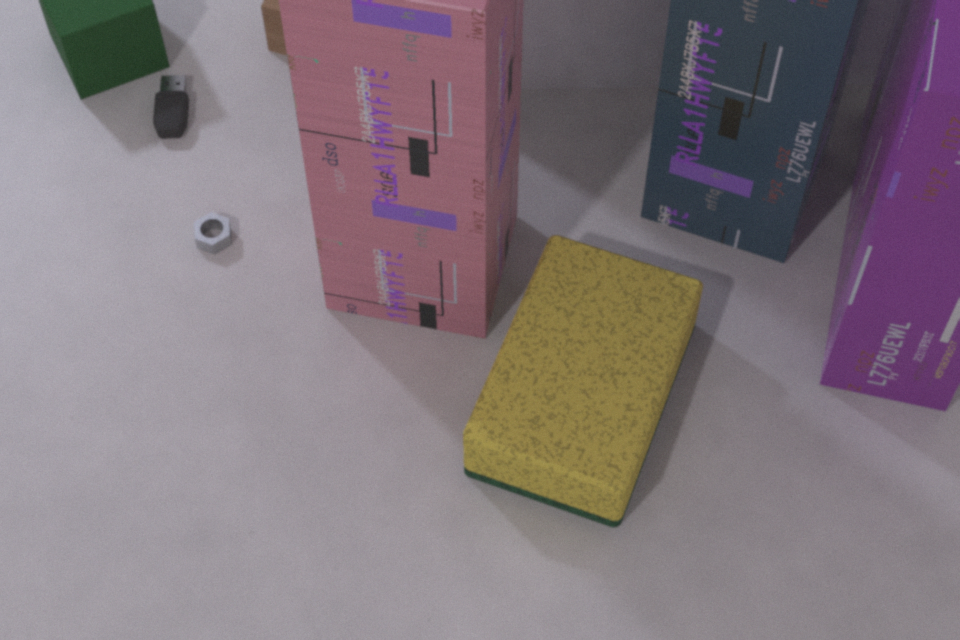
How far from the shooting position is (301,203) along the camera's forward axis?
2.563ft

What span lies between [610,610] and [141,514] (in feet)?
0.656

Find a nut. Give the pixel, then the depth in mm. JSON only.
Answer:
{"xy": [211, 224], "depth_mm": 770}

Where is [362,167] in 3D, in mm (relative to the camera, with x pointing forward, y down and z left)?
(650, -60, 46)

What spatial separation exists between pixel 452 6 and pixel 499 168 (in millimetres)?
125

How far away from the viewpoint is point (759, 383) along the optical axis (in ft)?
2.396

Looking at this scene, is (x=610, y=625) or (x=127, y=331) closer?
(x=610, y=625)

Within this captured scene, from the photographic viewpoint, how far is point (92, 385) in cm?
73.0

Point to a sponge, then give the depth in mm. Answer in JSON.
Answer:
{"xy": [582, 380], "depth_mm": 689}

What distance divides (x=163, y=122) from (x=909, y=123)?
37.1 cm

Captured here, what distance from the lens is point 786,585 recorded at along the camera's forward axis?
26.81 inches

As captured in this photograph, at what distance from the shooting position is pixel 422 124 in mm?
618

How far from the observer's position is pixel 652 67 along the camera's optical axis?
804mm

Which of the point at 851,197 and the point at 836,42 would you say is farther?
the point at 851,197

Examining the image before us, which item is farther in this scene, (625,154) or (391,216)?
(625,154)

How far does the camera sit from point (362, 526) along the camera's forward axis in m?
0.695

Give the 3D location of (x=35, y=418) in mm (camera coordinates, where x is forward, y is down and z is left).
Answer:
(722, 43, 193)

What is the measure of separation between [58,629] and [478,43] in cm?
29.6

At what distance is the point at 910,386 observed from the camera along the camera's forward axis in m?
0.712
